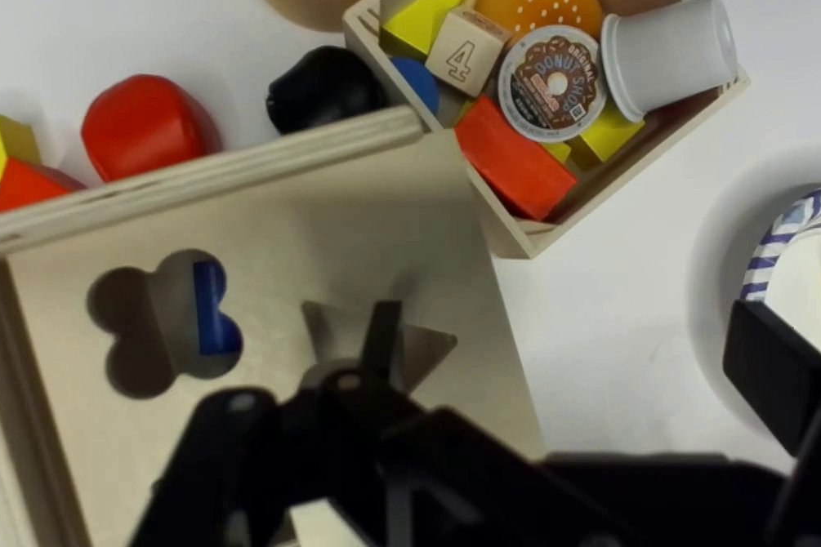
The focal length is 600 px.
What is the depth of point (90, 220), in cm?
16.1
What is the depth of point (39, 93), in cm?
29.1
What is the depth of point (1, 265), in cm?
16.5
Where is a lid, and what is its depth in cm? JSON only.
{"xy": [552, 86], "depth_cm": 26.2}
